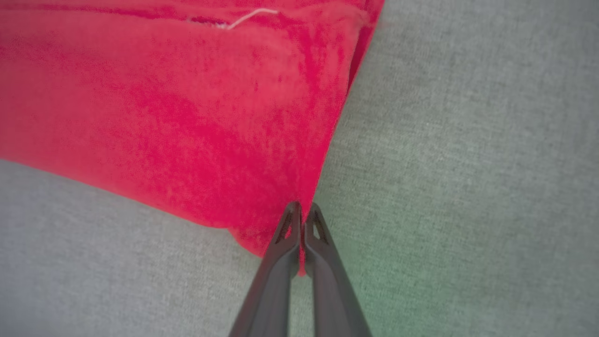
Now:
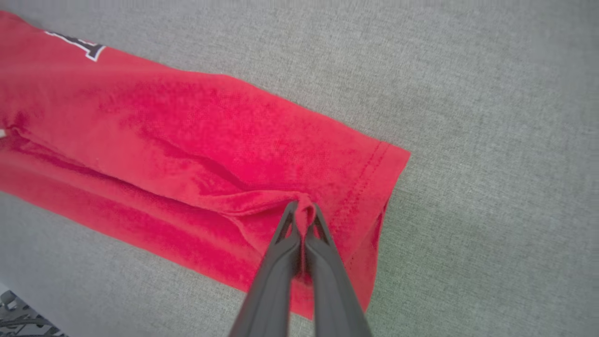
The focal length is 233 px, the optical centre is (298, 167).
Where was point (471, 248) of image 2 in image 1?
[446, 231]
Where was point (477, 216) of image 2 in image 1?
[451, 190]
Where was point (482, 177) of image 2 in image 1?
[457, 138]
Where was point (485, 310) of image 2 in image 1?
[465, 303]
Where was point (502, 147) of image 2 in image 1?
[482, 96]
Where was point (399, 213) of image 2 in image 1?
[353, 197]
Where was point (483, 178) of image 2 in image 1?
[457, 139]
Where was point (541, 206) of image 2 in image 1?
[532, 169]
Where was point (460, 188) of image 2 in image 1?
[428, 156]
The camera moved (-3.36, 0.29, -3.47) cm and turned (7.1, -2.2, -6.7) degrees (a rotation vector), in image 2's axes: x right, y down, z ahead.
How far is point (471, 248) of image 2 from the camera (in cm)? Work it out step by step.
Same point in image 1: (446, 231)
Lens distortion: small
With the camera's turn undone = (446, 231) rotated by (-7.1, 2.2, 6.7) degrees = (456, 284)
Shift in y = 284 − 248 = 36 px
Pixels from centre = 284 − 167 = 117 px
Depth = (focal length × move down − pixels from centre × move ahead) / shift = (233 × 0.29 − 117 × (-3.47)) / 36 = (67.57 − (-405.99)) / 36 = 473.56 / 36 = 13.2 cm
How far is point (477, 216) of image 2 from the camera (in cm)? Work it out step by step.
Same point in image 1: (451, 190)
Lens distortion: small
With the camera's turn undone = (451, 190) rotated by (-7.1, 2.2, 6.7) degrees = (463, 240)
Shift in y = 240 − 216 = 24 px
Pixels from centre = 240 − 167 = 73 px
Depth = (focal length × move down − pixels from centre × move ahead) / shift = (233 × 0.29 − 73 × (-3.47)) / 24 = (67.57 − (-253.31)) / 24 = 320.88 / 24 = 13.4 cm
